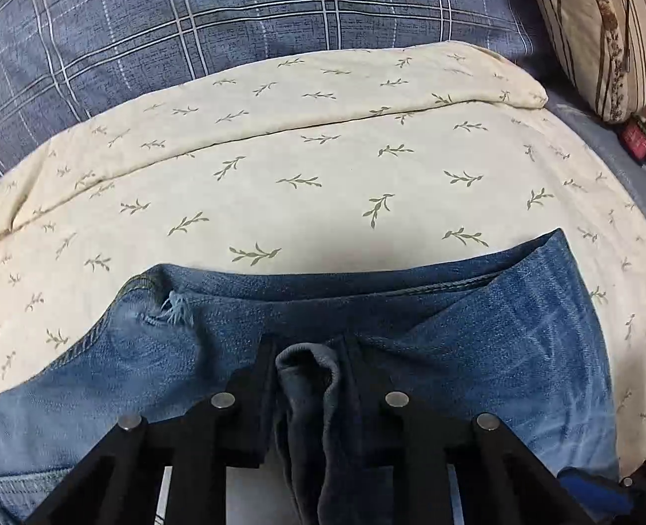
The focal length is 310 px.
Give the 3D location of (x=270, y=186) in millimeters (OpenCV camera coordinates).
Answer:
(-32, -47, 182)

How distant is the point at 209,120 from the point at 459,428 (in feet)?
0.835

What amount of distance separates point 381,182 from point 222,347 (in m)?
0.130

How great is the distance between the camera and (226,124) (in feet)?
0.700

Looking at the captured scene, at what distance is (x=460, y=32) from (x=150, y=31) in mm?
371

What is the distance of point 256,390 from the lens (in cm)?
7.9

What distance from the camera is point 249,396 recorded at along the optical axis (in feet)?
0.250

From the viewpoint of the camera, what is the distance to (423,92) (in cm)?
22.1

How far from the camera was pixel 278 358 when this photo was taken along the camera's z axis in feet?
0.313

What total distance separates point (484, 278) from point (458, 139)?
119 millimetres

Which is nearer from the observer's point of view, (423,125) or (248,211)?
(248,211)

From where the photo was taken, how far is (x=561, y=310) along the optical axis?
105 millimetres

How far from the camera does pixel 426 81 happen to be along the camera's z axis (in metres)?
0.228

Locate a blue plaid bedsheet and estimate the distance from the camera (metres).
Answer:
[207, 12], 0.213 metres

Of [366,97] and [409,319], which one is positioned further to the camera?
[366,97]

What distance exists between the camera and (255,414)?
2.79 inches

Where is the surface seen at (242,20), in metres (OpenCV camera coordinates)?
(-0.077, -0.248, 0.231)

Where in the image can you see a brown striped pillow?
(605,12)
